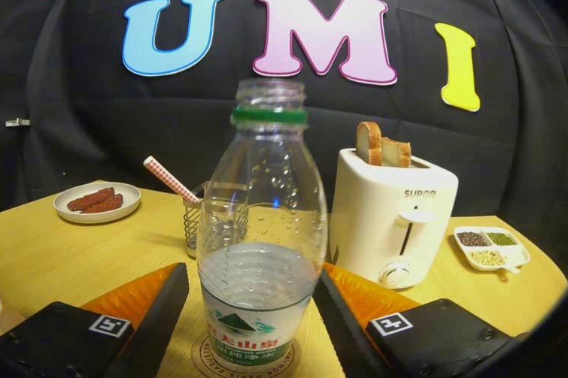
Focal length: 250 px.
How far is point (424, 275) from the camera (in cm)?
21.4
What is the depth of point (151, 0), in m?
0.556
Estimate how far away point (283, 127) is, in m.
0.096
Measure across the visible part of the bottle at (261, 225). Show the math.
Physical size ≈ 5.5 cm
Opposite edges: (199, 225), (326, 225)
Size in the image = 326 − 199 = 127 px
